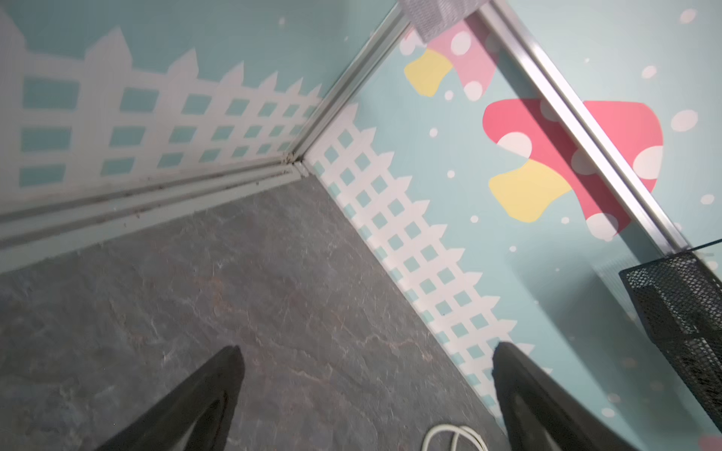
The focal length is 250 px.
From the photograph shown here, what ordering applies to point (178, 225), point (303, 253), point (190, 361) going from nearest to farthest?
point (190, 361) → point (178, 225) → point (303, 253)

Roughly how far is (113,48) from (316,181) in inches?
14.13

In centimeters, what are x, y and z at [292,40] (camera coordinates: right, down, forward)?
(-9.1, -21.3, 32.0)

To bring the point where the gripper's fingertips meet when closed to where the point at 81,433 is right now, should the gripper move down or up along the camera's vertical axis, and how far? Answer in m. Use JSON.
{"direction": "down", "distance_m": 0.090}

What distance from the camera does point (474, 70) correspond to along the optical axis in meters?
0.432

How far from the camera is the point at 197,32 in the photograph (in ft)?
0.767

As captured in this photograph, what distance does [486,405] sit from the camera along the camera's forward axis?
0.560 meters

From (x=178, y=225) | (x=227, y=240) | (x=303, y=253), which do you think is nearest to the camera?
(x=178, y=225)

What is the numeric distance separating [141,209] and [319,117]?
0.342 m

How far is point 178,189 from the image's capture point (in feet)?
1.118

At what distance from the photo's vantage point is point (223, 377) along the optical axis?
0.087 meters

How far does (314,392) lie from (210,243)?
0.211m

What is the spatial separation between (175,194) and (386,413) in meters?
0.405

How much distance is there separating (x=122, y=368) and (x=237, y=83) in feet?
0.981

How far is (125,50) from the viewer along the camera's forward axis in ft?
0.683

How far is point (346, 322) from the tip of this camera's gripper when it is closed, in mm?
319

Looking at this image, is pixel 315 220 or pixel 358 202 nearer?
pixel 315 220

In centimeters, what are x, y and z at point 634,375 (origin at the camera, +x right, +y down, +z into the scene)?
(51.2, 27.8, 47.5)

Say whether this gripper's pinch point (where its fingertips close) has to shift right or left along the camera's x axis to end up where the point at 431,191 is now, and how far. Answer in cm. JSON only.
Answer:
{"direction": "right", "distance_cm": 13.7}

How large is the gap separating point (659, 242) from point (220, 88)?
25.56 inches

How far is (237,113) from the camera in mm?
363

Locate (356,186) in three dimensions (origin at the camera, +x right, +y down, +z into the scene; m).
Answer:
(-0.016, -0.068, 0.570)

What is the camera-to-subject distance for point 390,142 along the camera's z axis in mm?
515

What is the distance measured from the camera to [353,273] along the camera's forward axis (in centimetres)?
47.3

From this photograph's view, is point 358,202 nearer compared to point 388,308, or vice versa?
point 388,308

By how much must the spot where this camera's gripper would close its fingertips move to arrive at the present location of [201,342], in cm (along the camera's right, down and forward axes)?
(-16.2, 6.5, 15.5)
